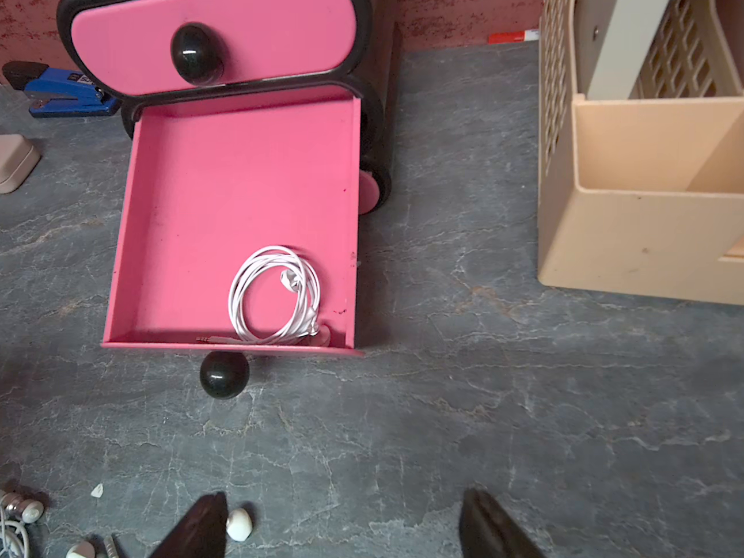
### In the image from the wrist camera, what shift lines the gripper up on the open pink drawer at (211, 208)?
0.097 m to the left / 0.011 m up

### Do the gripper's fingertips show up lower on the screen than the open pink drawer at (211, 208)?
yes

